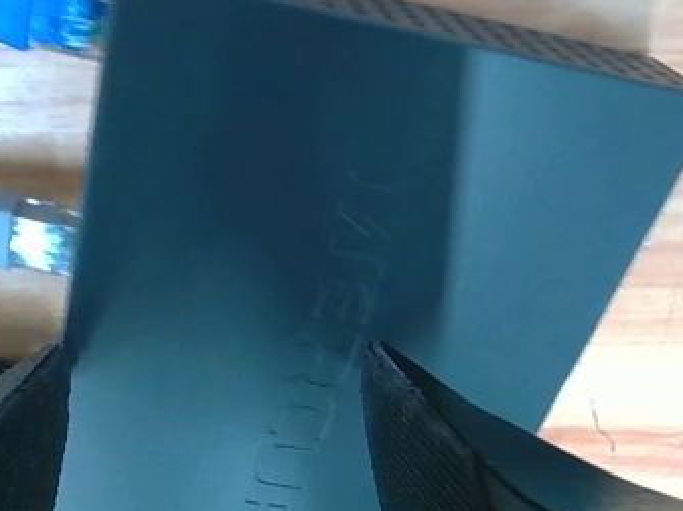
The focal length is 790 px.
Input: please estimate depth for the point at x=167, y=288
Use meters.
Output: 0.137
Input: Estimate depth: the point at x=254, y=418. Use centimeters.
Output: 15.6
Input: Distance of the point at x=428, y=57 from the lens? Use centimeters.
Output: 12.3
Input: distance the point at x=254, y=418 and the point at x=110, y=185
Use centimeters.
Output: 5.8
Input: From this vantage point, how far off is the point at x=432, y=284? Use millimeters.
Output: 145
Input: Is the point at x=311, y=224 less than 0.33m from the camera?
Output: Yes.
